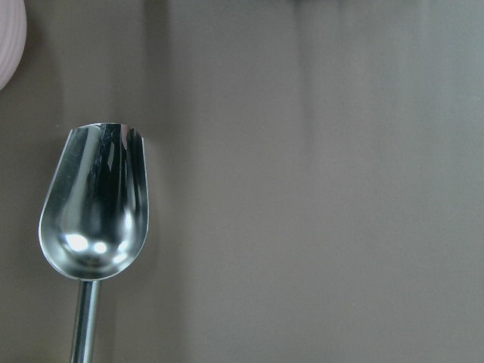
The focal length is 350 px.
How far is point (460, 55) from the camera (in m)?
0.35
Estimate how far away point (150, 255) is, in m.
0.36
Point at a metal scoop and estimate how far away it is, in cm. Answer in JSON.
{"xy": [93, 226], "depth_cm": 31.3}
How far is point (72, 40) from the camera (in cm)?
34.4
